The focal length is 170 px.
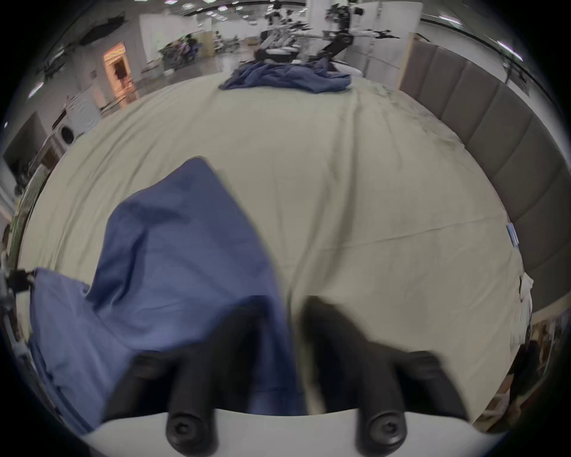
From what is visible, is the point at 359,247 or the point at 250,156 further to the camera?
the point at 250,156

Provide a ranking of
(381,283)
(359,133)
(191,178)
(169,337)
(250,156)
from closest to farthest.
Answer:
(169,337)
(381,283)
(191,178)
(250,156)
(359,133)

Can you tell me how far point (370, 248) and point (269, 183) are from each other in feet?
0.353

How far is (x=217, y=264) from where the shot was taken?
0.357ft

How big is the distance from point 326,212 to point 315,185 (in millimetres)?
32

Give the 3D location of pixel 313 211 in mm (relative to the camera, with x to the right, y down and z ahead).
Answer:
(25, -15, 144)

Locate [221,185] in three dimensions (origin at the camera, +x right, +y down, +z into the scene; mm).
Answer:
(-59, -41, 148)

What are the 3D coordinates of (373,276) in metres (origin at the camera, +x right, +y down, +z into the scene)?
(0.071, 0.038, 0.121)

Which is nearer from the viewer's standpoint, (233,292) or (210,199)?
(233,292)

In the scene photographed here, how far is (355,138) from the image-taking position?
0.210 m

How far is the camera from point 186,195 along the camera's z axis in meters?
0.131

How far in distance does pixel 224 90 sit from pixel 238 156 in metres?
0.280

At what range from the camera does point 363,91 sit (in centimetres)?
36.8

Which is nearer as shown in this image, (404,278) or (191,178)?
(404,278)

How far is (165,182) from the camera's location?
0.452ft

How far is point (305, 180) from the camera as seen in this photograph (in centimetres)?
16.0

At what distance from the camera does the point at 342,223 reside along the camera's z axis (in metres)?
0.141

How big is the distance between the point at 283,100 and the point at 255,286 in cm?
32.2

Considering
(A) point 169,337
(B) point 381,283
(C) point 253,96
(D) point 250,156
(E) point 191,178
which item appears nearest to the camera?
(A) point 169,337

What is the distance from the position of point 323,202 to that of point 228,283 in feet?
0.340

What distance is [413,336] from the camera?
0.318 ft

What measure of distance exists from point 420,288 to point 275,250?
137 millimetres

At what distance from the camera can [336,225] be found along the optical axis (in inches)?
5.46
